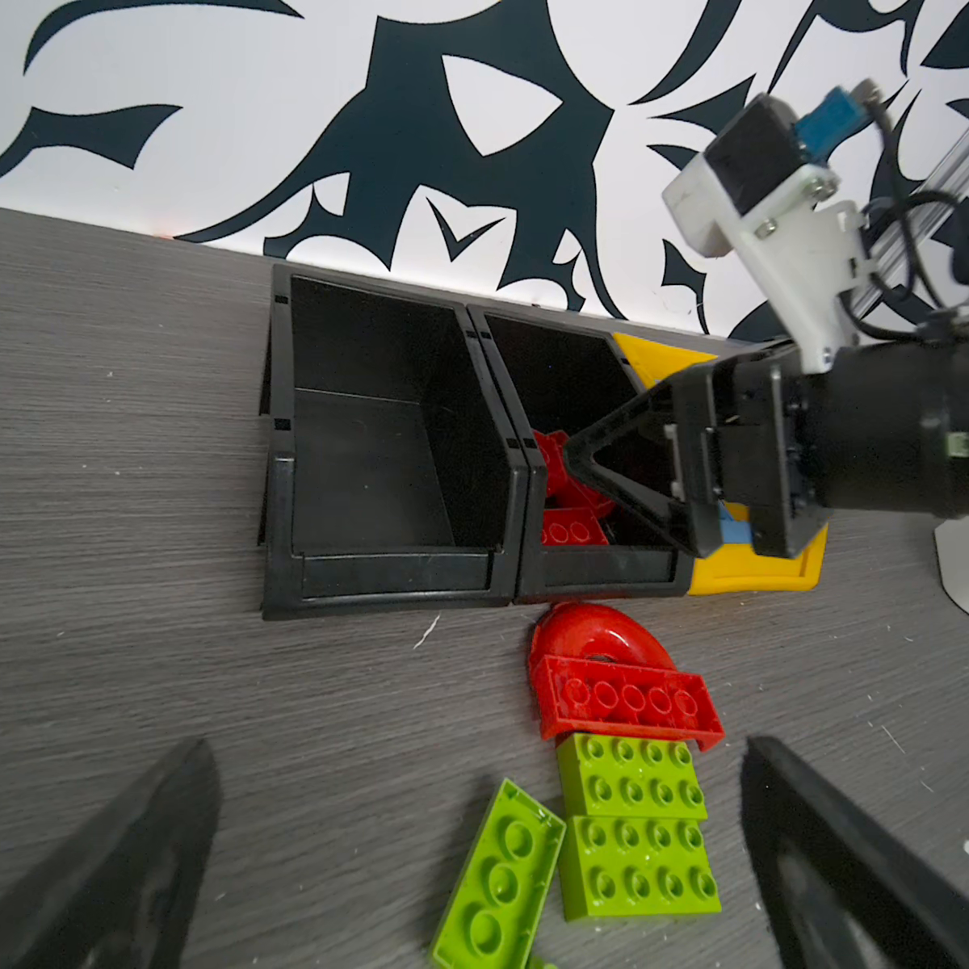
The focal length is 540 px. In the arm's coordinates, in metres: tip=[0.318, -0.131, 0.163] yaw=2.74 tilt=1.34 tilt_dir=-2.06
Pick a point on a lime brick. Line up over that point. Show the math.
Lime brick: at (488, 926)
Spot straight below the gripper: (320, 955)
Gap right in the image ≈ 0.058 m
Gap up in the image ≈ 0.008 m
Image right, in the arm's axes = (cos(yaw), sin(yaw)) = (cos(2.74), sin(2.74)) = (-0.920, 0.391)
Image up, in the arm's axes = (-sin(yaw), cos(yaw)) = (-0.391, -0.920)
Move = gap right * image right + gap up * image up = 0.058 * (-0.920, 0.391) + 0.008 * (-0.391, -0.920) = (-0.056, 0.015) m
Goal = tip + move = (0.318, -0.131) + (-0.056, 0.015) = (0.262, -0.116) m
Distance to move = sqrt((-0.056)^2 + 0.015^2) = 0.058 m
Already lined up (within 0.02 m)? 0.058 >= 0.02, so no
